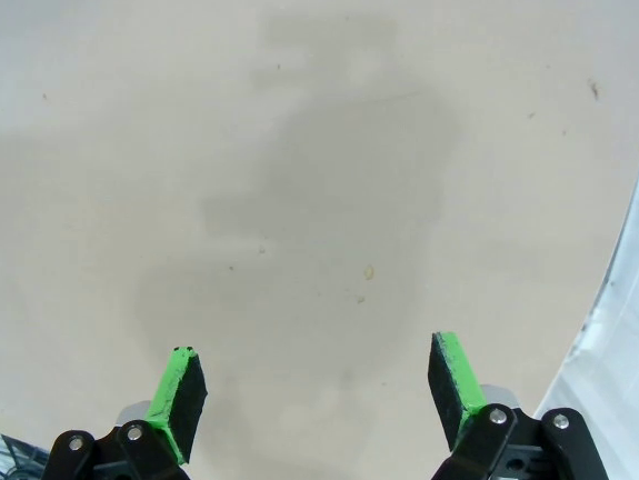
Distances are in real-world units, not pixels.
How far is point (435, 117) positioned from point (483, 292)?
0.476 ft

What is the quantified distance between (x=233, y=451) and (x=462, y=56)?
39.3cm

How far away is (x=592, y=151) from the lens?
265 millimetres

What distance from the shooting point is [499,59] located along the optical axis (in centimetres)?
23.7

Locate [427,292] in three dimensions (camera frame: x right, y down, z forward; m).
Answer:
(0.083, 0.040, 0.299)

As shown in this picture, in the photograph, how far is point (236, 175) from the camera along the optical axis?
25.6cm

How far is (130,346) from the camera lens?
0.980 ft

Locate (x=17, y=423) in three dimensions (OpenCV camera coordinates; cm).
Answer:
(-34.7, 20.8, 33.3)

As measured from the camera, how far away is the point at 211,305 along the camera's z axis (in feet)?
0.950

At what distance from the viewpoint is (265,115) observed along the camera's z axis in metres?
0.243

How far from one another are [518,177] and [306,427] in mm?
280

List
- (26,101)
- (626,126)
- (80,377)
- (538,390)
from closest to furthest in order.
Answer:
(26,101) → (626,126) → (80,377) → (538,390)

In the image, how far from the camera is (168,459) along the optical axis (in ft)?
0.260

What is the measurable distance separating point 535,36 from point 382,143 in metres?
0.141

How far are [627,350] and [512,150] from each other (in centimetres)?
113.1

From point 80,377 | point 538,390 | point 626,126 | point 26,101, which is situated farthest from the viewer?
point 538,390

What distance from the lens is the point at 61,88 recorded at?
0.221 metres

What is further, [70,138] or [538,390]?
[538,390]

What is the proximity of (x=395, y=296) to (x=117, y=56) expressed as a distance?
26.0 centimetres

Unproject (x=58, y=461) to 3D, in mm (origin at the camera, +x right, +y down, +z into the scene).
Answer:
(-64, 54, 73)

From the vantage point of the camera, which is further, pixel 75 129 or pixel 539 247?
pixel 539 247

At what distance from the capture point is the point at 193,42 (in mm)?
222
